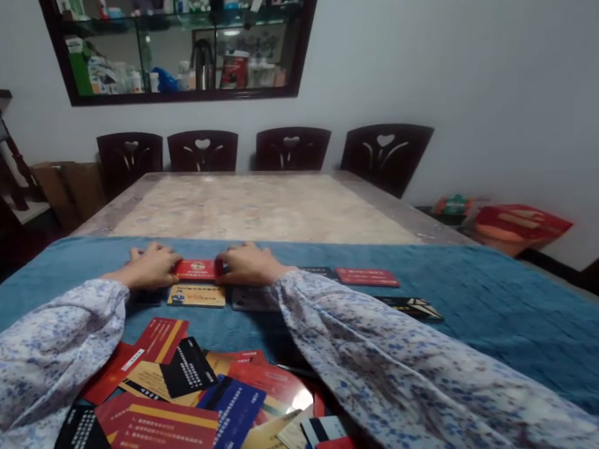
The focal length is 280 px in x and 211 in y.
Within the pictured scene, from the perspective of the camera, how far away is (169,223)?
0.676 meters

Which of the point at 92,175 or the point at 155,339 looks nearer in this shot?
the point at 155,339

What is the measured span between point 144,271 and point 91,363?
0.155 m

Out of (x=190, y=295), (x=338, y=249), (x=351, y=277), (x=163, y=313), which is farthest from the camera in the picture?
(x=338, y=249)

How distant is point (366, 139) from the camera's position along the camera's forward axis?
1.936 metres

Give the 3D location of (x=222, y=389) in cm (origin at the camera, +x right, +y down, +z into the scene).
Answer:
(-6.7, 21.9, 24.5)

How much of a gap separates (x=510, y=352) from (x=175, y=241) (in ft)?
1.774

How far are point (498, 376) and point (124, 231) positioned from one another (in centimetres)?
66.4

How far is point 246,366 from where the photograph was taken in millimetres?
283

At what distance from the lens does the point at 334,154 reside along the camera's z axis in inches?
75.66

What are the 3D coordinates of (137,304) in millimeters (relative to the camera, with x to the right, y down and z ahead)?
(-225, 153, 344)

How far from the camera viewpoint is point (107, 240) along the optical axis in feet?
1.703

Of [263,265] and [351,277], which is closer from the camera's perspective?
[263,265]

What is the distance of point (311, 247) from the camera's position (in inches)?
25.29

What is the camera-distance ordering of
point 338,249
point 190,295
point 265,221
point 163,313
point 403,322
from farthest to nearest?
point 265,221, point 338,249, point 190,295, point 163,313, point 403,322

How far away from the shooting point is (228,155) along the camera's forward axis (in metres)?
1.741

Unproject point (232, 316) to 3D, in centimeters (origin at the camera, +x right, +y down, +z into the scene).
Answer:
(-8.4, 16.8, 36.5)

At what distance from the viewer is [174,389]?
0.229 meters

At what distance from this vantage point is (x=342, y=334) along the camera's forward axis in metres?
0.277

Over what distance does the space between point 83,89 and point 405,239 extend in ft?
6.270

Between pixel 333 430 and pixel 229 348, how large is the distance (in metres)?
0.136

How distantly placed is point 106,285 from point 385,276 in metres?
0.458
